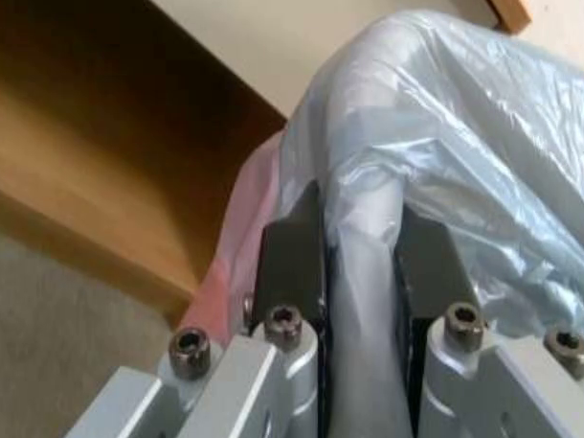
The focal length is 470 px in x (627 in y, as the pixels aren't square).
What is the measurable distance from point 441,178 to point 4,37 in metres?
0.47

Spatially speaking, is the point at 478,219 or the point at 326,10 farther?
the point at 326,10

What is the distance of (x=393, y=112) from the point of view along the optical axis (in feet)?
0.41

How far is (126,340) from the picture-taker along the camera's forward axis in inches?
19.51

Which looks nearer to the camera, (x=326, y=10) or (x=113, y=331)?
(x=326, y=10)

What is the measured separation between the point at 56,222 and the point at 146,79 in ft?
0.65

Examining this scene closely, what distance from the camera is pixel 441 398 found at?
9.0 centimetres

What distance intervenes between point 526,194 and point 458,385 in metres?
0.08

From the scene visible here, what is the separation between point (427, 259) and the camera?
0.11 meters

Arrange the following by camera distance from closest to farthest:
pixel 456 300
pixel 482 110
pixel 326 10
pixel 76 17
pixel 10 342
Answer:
1. pixel 456 300
2. pixel 482 110
3. pixel 326 10
4. pixel 10 342
5. pixel 76 17

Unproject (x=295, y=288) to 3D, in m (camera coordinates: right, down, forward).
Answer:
(0.001, 0.011, 0.102)

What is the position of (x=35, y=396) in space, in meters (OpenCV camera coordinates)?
(-0.228, 0.118, 0.423)

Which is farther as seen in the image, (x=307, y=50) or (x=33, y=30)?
(x=33, y=30)

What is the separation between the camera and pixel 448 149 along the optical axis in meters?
0.13

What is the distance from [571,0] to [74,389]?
778mm

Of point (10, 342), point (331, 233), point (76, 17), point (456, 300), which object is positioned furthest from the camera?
point (76, 17)

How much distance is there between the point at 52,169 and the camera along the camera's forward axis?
0.44m

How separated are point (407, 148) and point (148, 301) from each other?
0.43 metres

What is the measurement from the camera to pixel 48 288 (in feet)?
1.52

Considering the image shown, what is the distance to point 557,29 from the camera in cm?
72.9

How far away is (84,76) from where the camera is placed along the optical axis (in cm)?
50.3

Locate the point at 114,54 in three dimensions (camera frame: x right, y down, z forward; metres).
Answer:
(-0.207, -0.144, 0.545)

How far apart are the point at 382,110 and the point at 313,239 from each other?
0.110 ft
